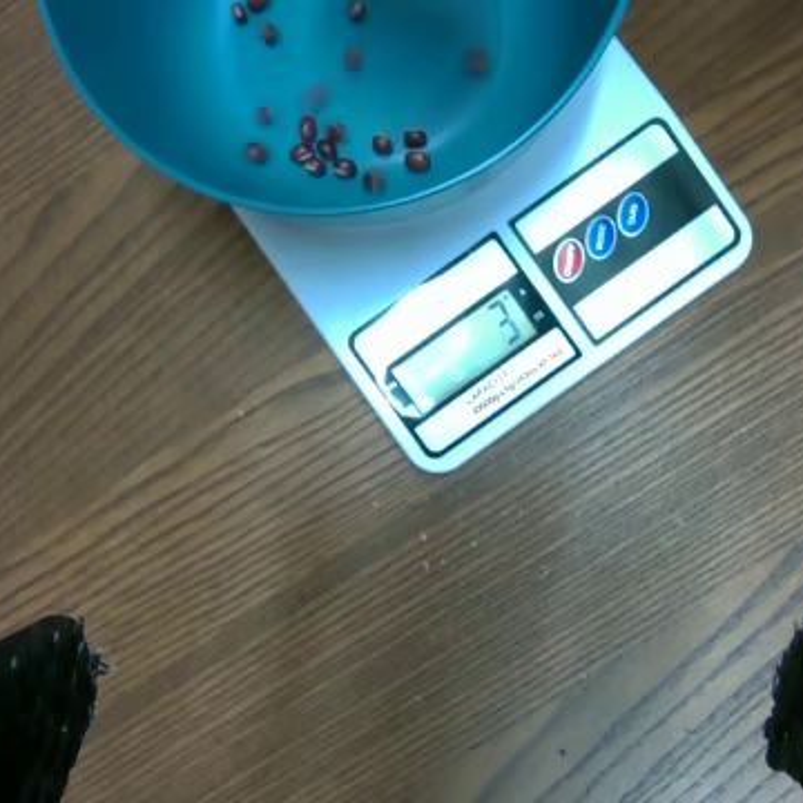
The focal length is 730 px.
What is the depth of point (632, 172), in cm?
26.3
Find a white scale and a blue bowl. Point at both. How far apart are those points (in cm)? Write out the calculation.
White scale: at (480, 291), depth ≈ 26.5 cm
Blue bowl: at (179, 70), depth ≈ 24.5 cm
Difference in the image plane ≈ 12.6 cm
Depth difference = 26.5 − 24.5 = 2.0 cm
Straight-line distance = √(difference in the image plane² + depth difference²) = √(12.6² + 2.0²) = 12.8 cm
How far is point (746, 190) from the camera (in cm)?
28.1
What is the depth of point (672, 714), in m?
0.27
